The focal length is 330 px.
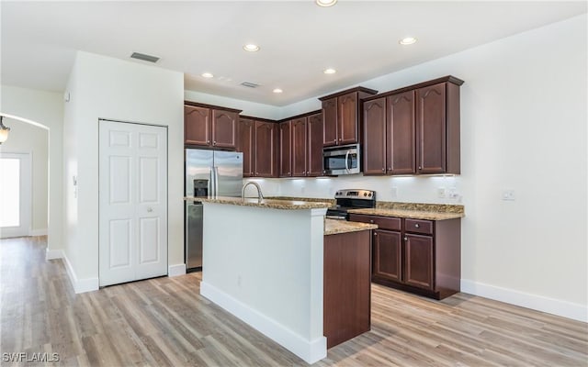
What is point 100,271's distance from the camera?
13.4ft

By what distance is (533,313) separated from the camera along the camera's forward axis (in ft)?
10.6

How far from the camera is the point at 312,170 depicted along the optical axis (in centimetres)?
574

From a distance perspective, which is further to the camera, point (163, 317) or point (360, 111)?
point (360, 111)

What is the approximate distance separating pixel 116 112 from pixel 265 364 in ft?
11.6

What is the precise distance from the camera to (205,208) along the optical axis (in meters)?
3.85

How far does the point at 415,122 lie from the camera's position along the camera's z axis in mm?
4051

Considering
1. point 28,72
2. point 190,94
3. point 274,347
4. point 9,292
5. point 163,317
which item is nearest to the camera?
point 274,347

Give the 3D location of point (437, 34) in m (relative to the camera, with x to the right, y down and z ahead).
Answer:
(1.49, -1.55, 3.42)

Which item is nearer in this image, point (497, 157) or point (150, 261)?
point (497, 157)

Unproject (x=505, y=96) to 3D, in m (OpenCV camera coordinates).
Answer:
(2.31, -0.95, 3.59)

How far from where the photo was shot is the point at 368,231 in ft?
9.23

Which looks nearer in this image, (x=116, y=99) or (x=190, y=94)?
(x=116, y=99)

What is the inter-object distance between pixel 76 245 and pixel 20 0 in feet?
8.71

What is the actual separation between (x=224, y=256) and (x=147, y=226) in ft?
5.24

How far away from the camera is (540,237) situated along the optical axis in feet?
10.9

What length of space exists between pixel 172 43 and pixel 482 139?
3.67 metres

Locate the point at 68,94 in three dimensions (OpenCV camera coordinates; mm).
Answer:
(-3320, -1318, 4855)

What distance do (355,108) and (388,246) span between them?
6.54 feet

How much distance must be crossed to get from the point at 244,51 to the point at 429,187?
286 cm

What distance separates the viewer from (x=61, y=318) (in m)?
3.13

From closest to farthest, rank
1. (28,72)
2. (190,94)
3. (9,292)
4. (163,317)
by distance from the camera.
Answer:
(163,317) → (9,292) → (28,72) → (190,94)

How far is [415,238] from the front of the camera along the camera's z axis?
147 inches
